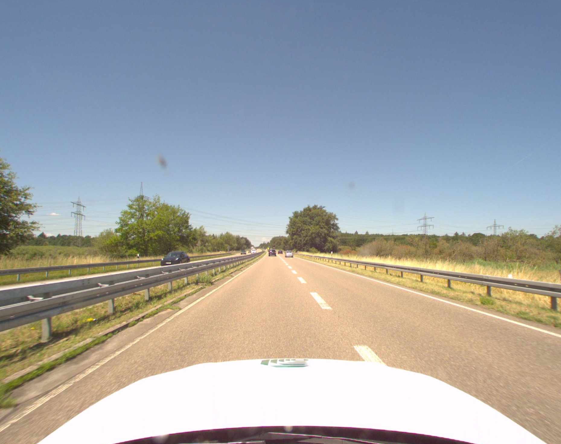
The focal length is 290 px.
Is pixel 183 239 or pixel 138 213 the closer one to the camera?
pixel 138 213

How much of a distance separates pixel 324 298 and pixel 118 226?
5327 cm

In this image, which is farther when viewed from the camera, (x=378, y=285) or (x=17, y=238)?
(x=17, y=238)

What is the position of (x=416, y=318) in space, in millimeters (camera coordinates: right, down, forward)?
(2974, 2079, 6248)

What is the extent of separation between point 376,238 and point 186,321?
52.0 meters

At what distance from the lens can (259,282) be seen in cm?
1378

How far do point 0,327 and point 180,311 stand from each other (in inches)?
150

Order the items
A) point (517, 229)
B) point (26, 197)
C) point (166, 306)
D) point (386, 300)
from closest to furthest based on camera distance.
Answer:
point (166, 306) → point (386, 300) → point (26, 197) → point (517, 229)

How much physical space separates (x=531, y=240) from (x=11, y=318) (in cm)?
6918

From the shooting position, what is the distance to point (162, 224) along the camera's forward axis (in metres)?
54.6

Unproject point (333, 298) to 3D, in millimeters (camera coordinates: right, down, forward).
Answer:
(1651, 2354, 8898)

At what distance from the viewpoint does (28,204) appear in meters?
24.6

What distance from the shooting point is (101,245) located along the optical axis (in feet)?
168

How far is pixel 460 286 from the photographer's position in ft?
37.1

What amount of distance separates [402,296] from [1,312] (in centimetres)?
951

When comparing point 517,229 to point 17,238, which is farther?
point 517,229

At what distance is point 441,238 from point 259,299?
60486mm

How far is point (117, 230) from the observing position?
55476 mm

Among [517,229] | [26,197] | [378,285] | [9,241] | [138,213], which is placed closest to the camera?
[378,285]

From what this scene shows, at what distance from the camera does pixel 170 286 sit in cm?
1094

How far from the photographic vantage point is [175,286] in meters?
11.7

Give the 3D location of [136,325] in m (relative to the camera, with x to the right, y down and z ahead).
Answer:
(-3.04, 2.15, 6.00)

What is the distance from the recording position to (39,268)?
17.1m
